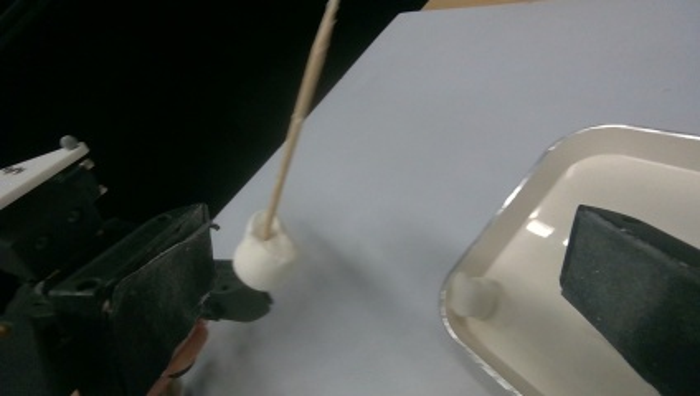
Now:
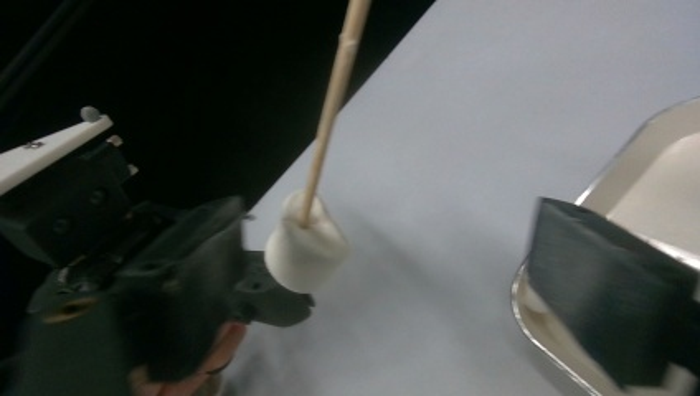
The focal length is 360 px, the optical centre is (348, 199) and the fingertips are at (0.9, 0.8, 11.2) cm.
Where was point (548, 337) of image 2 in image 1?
[469, 336]
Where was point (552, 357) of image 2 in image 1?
[470, 352]
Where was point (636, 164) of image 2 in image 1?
[544, 180]
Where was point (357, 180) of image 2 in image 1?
[315, 193]
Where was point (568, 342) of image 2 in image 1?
[485, 340]
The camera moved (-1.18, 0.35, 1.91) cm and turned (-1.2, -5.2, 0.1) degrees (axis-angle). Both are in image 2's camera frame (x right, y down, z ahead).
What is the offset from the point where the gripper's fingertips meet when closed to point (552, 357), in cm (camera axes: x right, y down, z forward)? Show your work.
In image 1: (470, 352)
Lens distortion: small
Without the rotation = (470, 352) rotated by (1.2, 5.2, -0.1) degrees = (507, 348)
Disparity in x = 507 − 552 = -45 px
Pixels from centre = 507 − 348 = 159 px
Depth = (focal length × move right − pixels from centre × move ahead) ÷ disparity = (360 × (-1.18) − 159 × 1.91) ÷ (-45) = (-424.8 − 303.69) ÷ (-45) = -728.49 ÷ (-45) = 16.2 cm
Right of the camera ≈ 9.3 cm
Down from the camera ≈ 7.2 cm
From the fingertips = (right, down, depth) − fingertips = (9.3, 7.2, 16.2) − (0.9, 0.8, 11.2) = (8.4, 6.4, 5.0) cm
Is that point where the fingertips would close? no
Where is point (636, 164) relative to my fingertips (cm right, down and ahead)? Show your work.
In image 1: (544, 180)
Lens distortion: small
Without the rotation = (544, 180) rotated by (1.2, 5.2, -0.1) degrees = (589, 171)
Disparity in x = 589 − 636 = -47 px
Pixels from centre = 589 − 348 = 241 px
Depth = (focal length × move right − pixels from centre × move ahead) ÷ disparity = (360 × (-1.18) − 241 × 1.91) ÷ (-47) = (-424.8 − 460.31) ÷ (-47) = -885.11 ÷ (-47) = 18.8 cm
Right of the camera ≈ 15.2 cm
Down from the camera ≈ -1.8 cm
From the fingertips = (right, down, depth) − fingertips = (15.2, -1.8, 18.8) − (0.9, 0.8, 11.2) = (14.3, -2.6, 7.6) cm
Is that point where the fingertips would close? no
